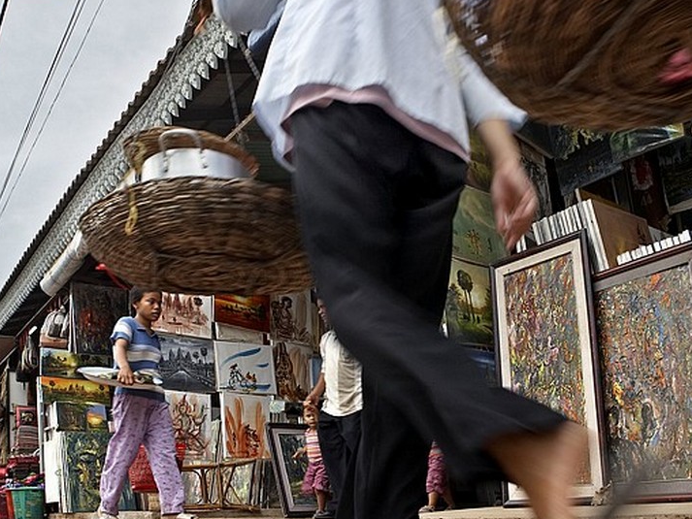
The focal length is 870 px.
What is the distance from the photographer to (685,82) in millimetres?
1457

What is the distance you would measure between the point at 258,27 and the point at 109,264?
0.85 metres

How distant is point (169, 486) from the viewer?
6970mm

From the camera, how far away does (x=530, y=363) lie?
4909 millimetres

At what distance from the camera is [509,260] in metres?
5.20

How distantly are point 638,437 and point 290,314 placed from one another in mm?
6516

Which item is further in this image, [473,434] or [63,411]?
[63,411]

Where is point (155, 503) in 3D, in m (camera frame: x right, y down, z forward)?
(-2.08, 2.68, 9.58)

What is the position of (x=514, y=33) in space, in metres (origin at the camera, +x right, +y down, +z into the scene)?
(0.27, -0.36, 1.38)

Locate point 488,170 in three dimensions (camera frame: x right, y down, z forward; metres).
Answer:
(1.08, -0.68, 6.58)

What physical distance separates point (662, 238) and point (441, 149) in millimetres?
4297

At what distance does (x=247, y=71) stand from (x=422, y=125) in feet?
17.3

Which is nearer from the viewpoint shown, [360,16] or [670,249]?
[360,16]

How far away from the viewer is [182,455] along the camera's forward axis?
910 cm

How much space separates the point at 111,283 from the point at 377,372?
9885mm

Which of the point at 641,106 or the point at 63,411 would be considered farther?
the point at 63,411

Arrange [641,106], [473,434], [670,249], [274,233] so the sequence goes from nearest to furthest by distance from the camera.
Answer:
[473,434] < [641,106] < [274,233] < [670,249]

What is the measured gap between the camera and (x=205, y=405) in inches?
378

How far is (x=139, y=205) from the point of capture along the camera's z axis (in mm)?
2327

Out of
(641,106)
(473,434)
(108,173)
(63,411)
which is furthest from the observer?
(63,411)

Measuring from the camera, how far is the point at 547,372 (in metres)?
4.79

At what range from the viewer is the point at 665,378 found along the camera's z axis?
4148 mm

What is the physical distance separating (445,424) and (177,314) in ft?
28.0
